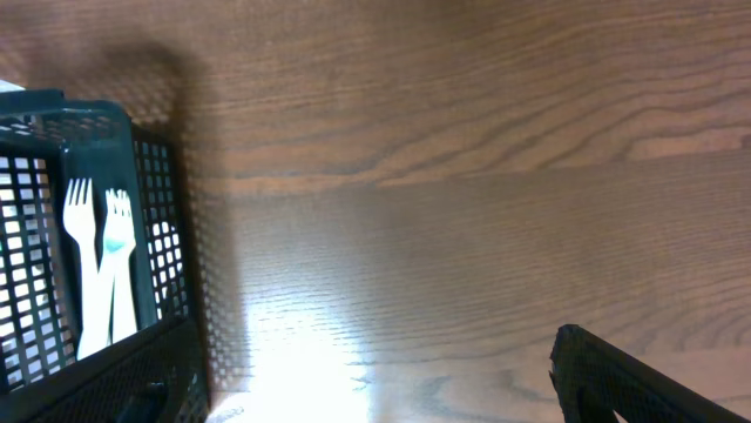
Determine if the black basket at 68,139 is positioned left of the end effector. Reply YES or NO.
YES
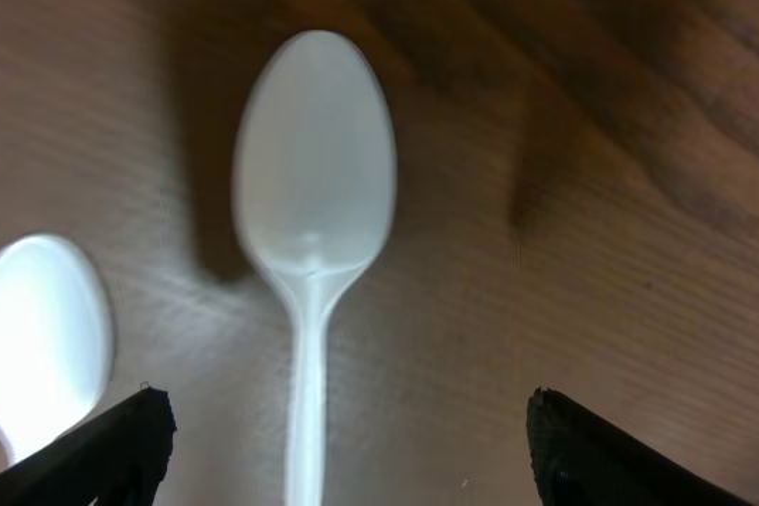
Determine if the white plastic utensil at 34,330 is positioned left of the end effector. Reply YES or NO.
YES
